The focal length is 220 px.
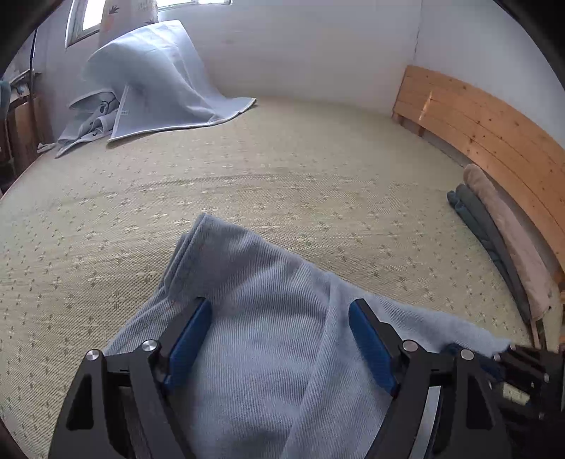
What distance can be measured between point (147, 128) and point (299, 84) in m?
0.87

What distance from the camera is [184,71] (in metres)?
0.55

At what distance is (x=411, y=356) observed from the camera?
0.211 ft

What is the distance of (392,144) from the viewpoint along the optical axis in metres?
0.66

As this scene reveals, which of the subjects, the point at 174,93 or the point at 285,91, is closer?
the point at 174,93

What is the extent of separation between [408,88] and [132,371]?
1708mm

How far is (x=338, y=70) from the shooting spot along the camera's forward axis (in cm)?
93.7

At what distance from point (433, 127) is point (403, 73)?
0.47m

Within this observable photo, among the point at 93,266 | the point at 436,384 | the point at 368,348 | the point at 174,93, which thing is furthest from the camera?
the point at 174,93

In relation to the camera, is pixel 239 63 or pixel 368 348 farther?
pixel 239 63

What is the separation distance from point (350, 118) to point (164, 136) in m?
0.77

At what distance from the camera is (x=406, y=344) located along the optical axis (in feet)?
0.24

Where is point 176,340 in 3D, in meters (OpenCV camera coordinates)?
(-0.042, 0.040, 0.076)

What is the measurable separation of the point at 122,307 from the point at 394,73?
1.68 meters

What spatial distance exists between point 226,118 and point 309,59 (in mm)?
742

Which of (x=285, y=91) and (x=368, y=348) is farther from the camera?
(x=285, y=91)

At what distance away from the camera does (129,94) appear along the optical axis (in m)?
0.49

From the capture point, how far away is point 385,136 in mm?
718

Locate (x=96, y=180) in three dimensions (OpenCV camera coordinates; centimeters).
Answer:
(-36.9, -12.5, 31.2)

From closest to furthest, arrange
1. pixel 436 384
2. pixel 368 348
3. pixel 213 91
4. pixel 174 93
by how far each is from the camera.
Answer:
pixel 436 384 → pixel 368 348 → pixel 174 93 → pixel 213 91

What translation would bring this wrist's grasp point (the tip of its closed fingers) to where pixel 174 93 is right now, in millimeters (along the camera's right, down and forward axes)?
(-323, -495, 372)

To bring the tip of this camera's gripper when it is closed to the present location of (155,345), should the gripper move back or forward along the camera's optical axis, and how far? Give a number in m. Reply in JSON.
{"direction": "back", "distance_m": 0.062}

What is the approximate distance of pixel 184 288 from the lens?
12.0 centimetres

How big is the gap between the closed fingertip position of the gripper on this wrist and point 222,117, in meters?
0.65

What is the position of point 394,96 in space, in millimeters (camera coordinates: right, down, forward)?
(779, -990, 1084)

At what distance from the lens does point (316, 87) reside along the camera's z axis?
0.99 m

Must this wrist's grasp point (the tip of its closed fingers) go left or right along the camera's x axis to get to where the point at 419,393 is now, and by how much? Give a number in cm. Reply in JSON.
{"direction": "right", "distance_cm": 4.4}
